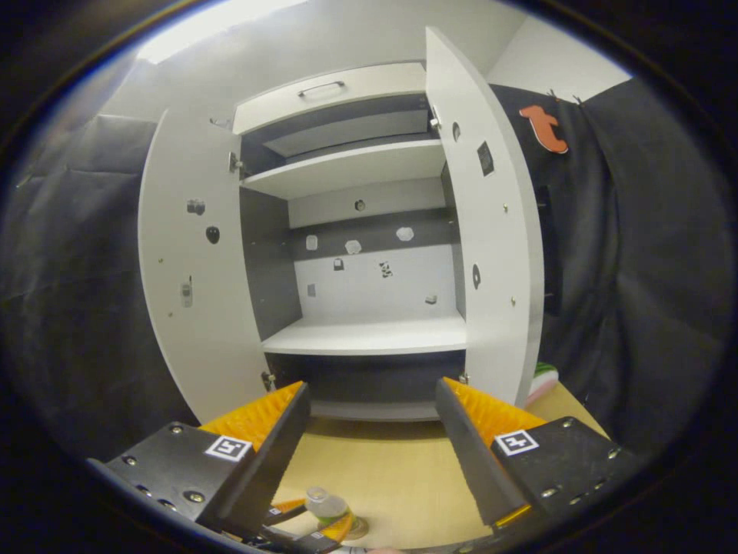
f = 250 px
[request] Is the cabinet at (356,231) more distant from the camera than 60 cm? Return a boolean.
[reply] true
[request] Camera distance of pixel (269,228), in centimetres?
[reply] Pixel (269,228) is at a depth of 62.6 cm.
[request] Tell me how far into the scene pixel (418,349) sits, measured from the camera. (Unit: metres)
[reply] Along the camera's viewing axis, pixel (418,349) is 0.487 m out.
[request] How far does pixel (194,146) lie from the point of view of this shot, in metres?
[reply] Looking through the camera, pixel (194,146) is about 0.324 m away.
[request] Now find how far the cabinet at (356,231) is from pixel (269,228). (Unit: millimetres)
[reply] Between pixel (269,228) and the cabinet at (356,231), the distance is 252 mm.
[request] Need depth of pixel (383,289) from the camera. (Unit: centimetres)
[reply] From the viewpoint of this photo, pixel (383,289) is 73.4 cm away.
